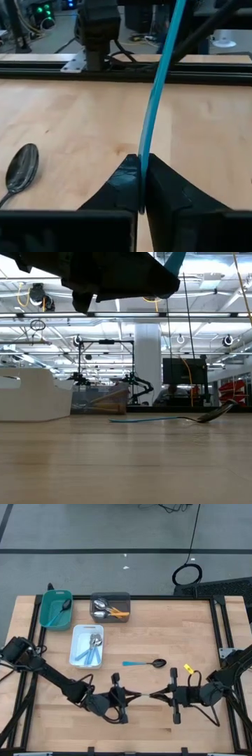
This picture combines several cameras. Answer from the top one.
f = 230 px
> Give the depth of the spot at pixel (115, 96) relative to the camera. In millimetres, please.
457 millimetres
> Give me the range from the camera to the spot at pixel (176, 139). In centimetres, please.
34.1 centimetres
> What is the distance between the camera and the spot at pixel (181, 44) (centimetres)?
45.0 centimetres
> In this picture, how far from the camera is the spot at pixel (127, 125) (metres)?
0.376 metres
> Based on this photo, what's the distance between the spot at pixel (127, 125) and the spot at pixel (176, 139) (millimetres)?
83 millimetres
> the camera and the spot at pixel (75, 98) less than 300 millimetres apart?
No
